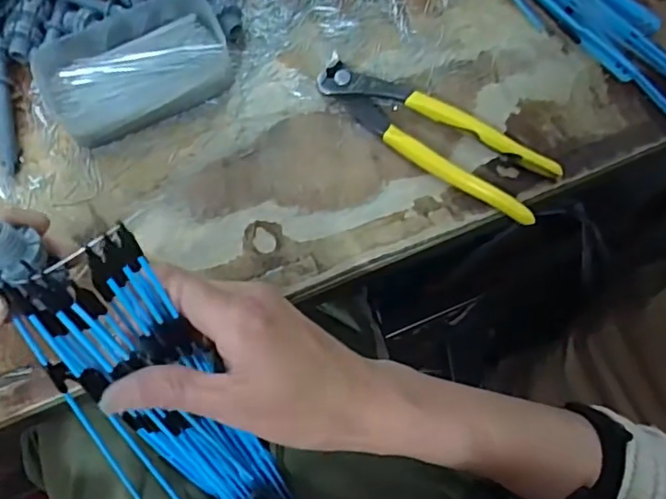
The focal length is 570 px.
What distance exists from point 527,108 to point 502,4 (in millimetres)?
91

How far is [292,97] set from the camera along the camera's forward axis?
39.4 centimetres

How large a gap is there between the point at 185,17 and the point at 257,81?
0.213 ft

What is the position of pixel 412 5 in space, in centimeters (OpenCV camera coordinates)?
(5.8, -17.9, 42.0)

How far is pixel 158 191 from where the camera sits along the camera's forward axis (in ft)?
1.22

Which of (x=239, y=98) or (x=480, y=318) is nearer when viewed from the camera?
(x=239, y=98)

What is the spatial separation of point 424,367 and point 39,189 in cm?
87.2

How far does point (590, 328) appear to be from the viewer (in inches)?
34.27

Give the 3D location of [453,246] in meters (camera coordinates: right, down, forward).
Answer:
(0.236, -0.006, 1.130)

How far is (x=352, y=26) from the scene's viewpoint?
1.354 ft

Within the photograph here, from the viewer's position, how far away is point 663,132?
1.291 ft

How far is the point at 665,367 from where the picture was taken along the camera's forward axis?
75.2 centimetres

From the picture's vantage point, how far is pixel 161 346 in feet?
0.90

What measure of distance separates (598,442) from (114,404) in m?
0.26

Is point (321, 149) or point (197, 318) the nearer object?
point (197, 318)

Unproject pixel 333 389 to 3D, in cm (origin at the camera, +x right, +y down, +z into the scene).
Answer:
(0.0, 6.6, 27.1)

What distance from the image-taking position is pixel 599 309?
0.88 meters

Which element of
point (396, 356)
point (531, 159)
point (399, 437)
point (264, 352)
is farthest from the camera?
point (396, 356)

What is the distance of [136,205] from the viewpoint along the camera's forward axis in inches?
14.37

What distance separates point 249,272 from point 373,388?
4.54 inches

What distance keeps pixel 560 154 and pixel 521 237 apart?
2.508 ft

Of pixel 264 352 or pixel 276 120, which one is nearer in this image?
pixel 264 352

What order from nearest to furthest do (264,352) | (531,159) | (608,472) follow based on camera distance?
1. (264,352)
2. (608,472)
3. (531,159)
